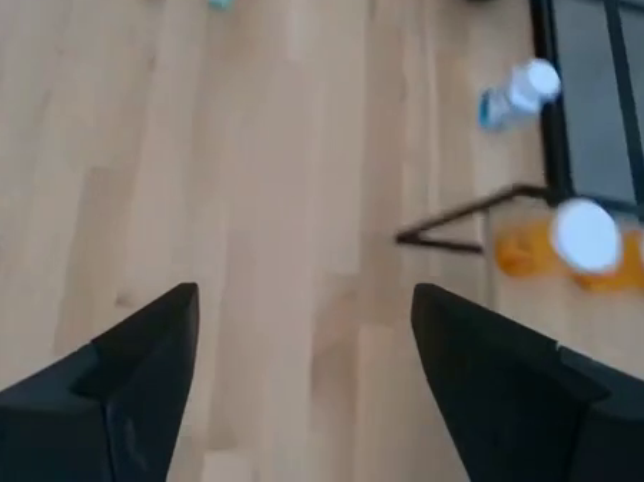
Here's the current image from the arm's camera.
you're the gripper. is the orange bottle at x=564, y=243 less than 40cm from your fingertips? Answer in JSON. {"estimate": true}
